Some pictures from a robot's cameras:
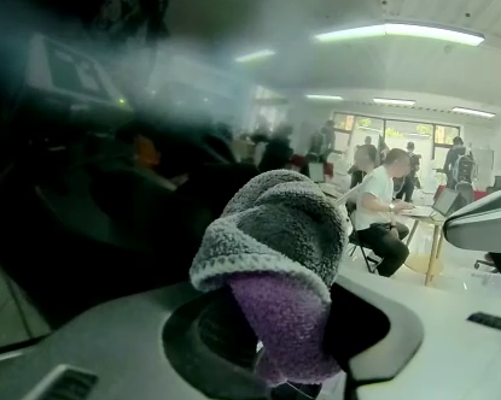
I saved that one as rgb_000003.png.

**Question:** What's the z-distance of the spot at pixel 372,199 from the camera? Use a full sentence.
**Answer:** The z-distance from the camera to the spot at pixel 372,199 is 1.29 m.

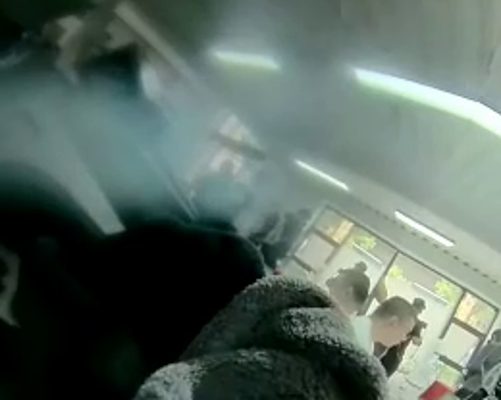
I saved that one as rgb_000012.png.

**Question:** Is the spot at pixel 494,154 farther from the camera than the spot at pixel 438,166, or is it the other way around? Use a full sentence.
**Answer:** Between the spot at pixel 494,154 and the spot at pixel 438,166, the greater distance from the camera belongs to the spot at pixel 438,166.

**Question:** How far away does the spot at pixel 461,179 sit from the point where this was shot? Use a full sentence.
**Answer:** From where the picture was taken, the spot at pixel 461,179 is about 3.08 m away.

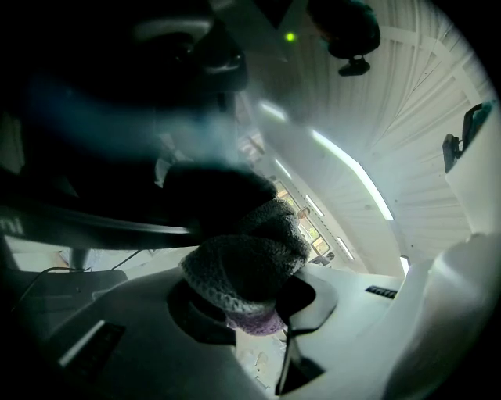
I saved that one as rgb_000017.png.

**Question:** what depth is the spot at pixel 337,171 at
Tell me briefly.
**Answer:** The depth of the spot at pixel 337,171 is 2.47 m.

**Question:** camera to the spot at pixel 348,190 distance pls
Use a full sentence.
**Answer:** In camera coordinates, the spot at pixel 348,190 has a depth of 2.55 m.

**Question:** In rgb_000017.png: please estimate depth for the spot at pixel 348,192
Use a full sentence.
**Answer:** The spot at pixel 348,192 appears at a camera distance of 2.59 m.

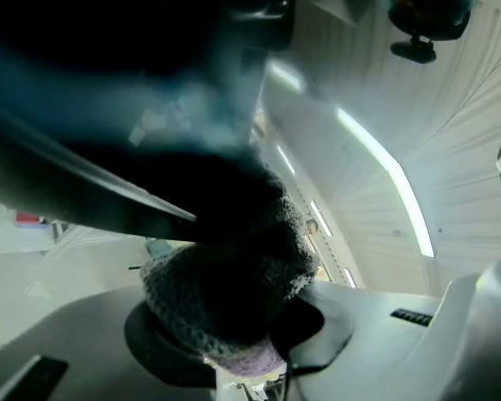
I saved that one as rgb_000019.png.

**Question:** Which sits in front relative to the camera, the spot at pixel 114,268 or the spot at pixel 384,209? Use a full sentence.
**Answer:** When the spot at pixel 114,268 and the spot at pixel 384,209 are compared by distance to the camera, the closer is the spot at pixel 114,268.

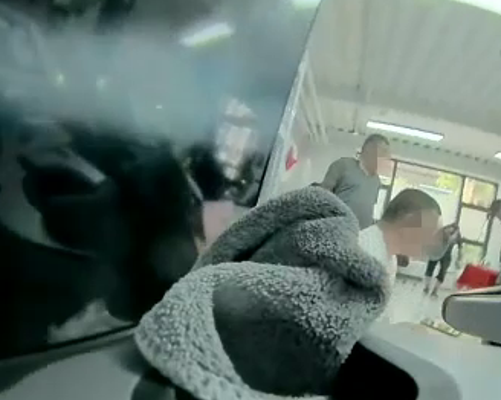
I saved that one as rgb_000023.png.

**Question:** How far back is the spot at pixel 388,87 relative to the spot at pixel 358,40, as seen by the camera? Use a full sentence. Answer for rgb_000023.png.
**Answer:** How much farther the spot at pixel 388,87 is than the spot at pixel 358,40 from the camera: 0.67 m.

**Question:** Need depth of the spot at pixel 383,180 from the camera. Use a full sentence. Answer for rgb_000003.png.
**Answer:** The z-distance from the camera to the spot at pixel 383,180 is 1.28 m.

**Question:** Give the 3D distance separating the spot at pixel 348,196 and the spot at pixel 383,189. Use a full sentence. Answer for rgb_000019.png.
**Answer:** The distance of the spot at pixel 348,196 from the spot at pixel 383,189 is about 0.97 m.

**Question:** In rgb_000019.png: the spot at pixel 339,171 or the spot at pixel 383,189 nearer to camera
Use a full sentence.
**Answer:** In the comparison between the spot at pixel 339,171 and the spot at pixel 383,189, the closer to the camera is the spot at pixel 383,189.

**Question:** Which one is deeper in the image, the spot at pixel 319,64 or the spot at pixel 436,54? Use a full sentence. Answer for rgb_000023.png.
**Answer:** Of the spot at pixel 436,54 and the spot at pixel 319,64, the more distant from the viewpoint is the spot at pixel 319,64.

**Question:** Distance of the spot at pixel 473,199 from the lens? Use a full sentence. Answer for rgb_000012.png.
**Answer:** The depth at the spot at pixel 473,199 is 3.22 m.

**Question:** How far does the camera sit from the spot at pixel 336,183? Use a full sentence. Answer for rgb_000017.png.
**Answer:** The spot at pixel 336,183 lies at roughly 2.78 m from the camera.

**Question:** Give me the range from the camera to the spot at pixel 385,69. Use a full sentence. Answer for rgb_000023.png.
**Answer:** Looking through the camera, the spot at pixel 385,69 is about 2.46 m away.

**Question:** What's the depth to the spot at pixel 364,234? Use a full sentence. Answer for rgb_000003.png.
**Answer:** In camera coordinates, the spot at pixel 364,234 has a depth of 1.43 m.

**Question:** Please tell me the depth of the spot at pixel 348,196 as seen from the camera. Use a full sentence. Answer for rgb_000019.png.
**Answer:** Along the camera's viewing axis, the spot at pixel 348,196 is 3.13 m out.

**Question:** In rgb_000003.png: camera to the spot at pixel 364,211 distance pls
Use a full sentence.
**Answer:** The camera is separated from the spot at pixel 364,211 by 1.40 m.

